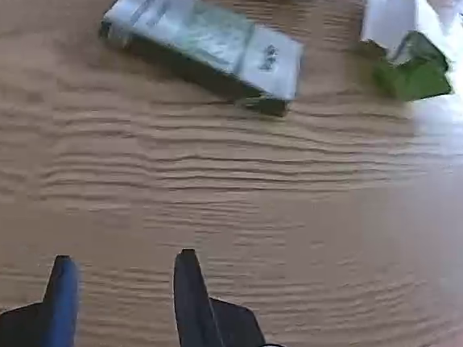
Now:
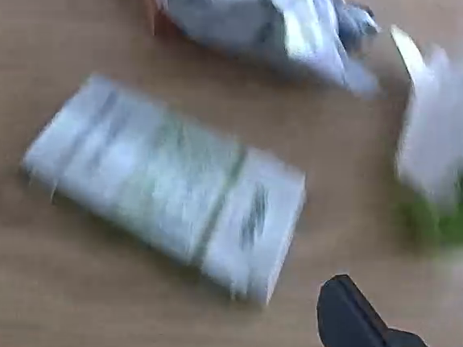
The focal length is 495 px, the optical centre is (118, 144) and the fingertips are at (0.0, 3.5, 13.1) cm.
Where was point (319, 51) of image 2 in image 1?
out of view
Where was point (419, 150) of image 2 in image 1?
[378, 30]
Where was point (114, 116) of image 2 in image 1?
[160, 0]
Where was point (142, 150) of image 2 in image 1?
[186, 17]
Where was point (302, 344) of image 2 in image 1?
[317, 139]
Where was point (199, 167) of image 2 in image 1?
[225, 28]
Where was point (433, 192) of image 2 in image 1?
[393, 53]
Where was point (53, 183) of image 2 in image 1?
[128, 31]
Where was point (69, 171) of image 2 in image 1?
[138, 25]
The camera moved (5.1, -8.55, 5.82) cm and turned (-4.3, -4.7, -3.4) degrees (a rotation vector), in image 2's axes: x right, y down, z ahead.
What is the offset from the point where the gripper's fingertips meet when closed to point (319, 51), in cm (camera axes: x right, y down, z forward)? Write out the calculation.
Match in image 1: out of view, so can't triangulate
Estimated depth ≈ 20.6 cm
Right of the camera ≈ 9.0 cm
Down from the camera ≈ -4.2 cm
From the fingertips = (right, down, depth) - fingertips = (9.0, -4.2, 20.6) - (0.0, 3.5, 13.1) = (9.0, -7.7, 7.5) cm
Would closing now pinch that exact spot? no
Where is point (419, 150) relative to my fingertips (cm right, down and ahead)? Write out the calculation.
Match in image 1: (378, 30)
Lens distortion: too large to triangulate
Estimated depth ≈ 20.8 cm
Right of the camera ≈ 14.5 cm
Down from the camera ≈ 0.3 cm
From the fingertips = (right, down, depth) - fingertips = (14.5, 0.3, 20.8) - (0.0, 3.5, 13.1) = (14.5, -3.2, 7.7) cm
Would closing now pinch that exact spot? no
